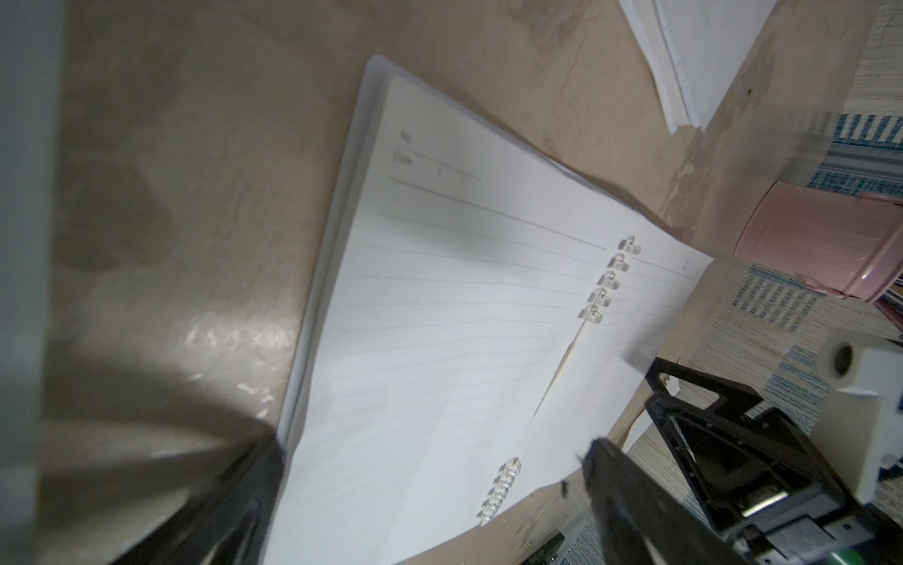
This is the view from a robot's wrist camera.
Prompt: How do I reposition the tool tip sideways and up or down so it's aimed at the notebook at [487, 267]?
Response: 0.018 m right and 0.038 m up

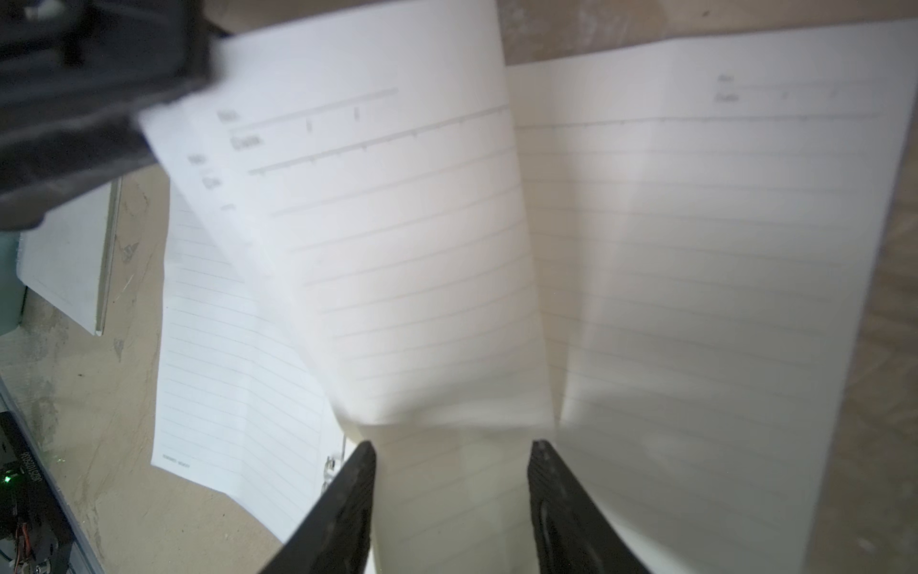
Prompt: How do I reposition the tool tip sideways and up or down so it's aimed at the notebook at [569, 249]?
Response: 0.038 m right and 0.049 m up

